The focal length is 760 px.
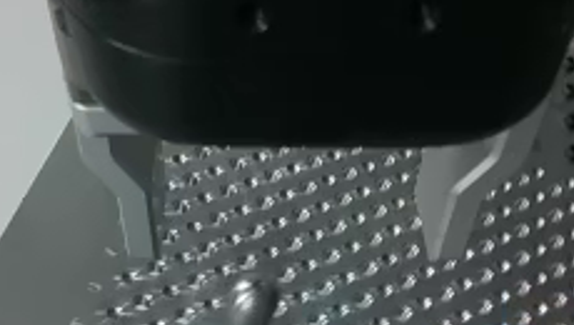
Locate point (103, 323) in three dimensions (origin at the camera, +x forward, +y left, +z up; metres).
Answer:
(0.328, 0.081, -0.071)

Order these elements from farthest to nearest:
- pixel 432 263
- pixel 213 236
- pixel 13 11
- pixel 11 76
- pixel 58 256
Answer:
1. pixel 13 11
2. pixel 11 76
3. pixel 432 263
4. pixel 213 236
5. pixel 58 256

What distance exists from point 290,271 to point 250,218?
0.04 m

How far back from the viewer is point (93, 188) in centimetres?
37.5

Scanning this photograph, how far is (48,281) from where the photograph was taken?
0.34 m

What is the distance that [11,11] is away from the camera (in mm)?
464

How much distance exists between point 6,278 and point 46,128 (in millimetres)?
103

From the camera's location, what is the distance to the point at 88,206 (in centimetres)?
36.7

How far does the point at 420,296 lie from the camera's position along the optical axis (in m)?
0.38

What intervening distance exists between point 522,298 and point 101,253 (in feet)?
0.71

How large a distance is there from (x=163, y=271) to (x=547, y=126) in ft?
0.90

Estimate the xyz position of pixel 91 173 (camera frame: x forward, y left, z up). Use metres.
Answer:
(0.380, 0.100, -0.006)

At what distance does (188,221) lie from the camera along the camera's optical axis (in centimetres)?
37.5

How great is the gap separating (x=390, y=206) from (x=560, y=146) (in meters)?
0.14

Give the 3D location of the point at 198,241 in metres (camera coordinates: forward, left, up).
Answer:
(0.369, 0.044, -0.039)

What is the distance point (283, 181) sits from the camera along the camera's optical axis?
40.9 centimetres

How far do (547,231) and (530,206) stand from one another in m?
0.02

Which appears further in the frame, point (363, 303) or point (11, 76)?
point (11, 76)

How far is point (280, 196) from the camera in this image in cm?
40.2

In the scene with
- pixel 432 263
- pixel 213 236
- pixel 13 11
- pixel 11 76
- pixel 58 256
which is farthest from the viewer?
pixel 13 11

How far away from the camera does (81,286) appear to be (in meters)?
0.34

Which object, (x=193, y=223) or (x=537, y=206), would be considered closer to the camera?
(x=193, y=223)

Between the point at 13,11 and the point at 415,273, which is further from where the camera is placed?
the point at 13,11
